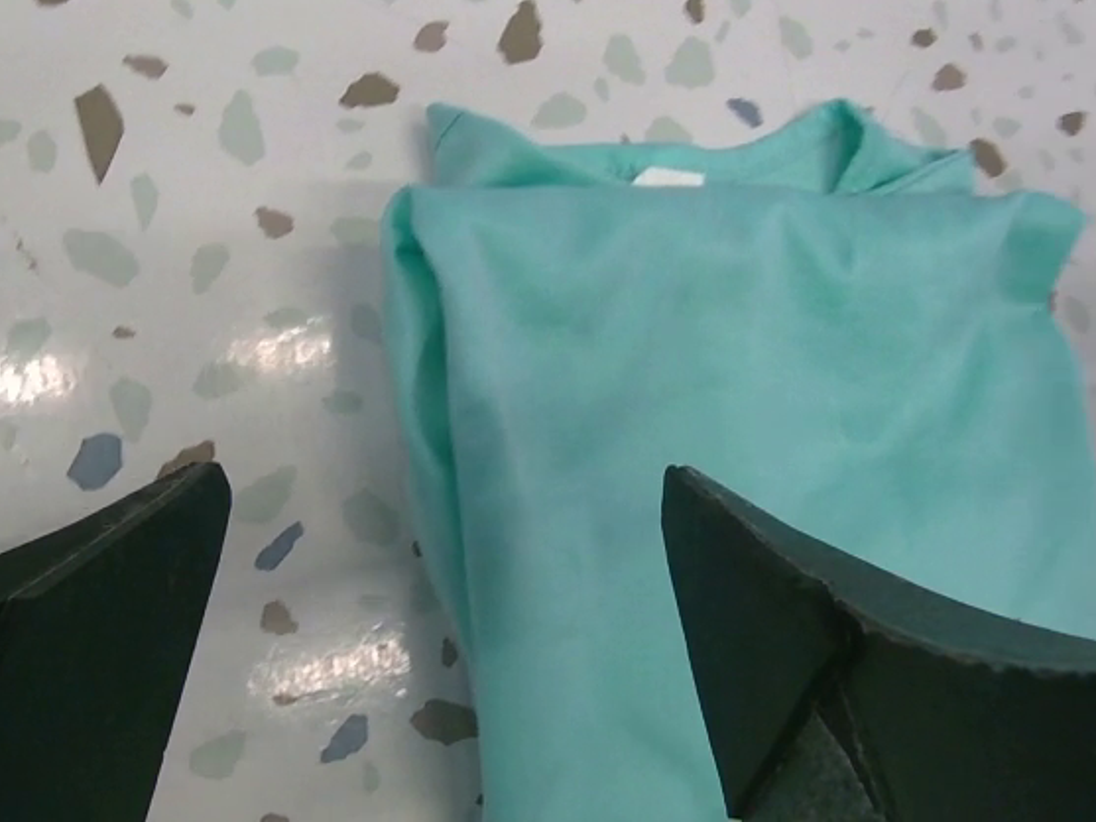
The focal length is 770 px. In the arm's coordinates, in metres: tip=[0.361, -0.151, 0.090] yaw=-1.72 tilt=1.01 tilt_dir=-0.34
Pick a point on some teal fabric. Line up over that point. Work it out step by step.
Teal fabric: pixel (819, 329)
Spot straight below the gripper: (369, 475)
Error right in the image: about 0.146 m
Error up in the image: about 0.048 m
Image right, in the arm's axes = (cos(yaw), sin(yaw)) = (cos(-1.72), sin(-1.72)) = (-0.149, -0.989)
Image up, in the arm's axes = (-sin(yaw), cos(yaw)) = (0.989, -0.149)
Move = error right * image right + error up * image up = 0.146 * (-0.149, -0.989) + 0.048 * (0.989, -0.149) = (0.026, -0.152) m
New position = tip + move = (0.361, -0.151) + (0.026, -0.152) = (0.387, -0.303) m
Length of the move = sqrt(0.026^2 + (-0.152)^2) = 0.154 m
Lined up already (within 0.02 m)? 0.154 >= 0.02, so no
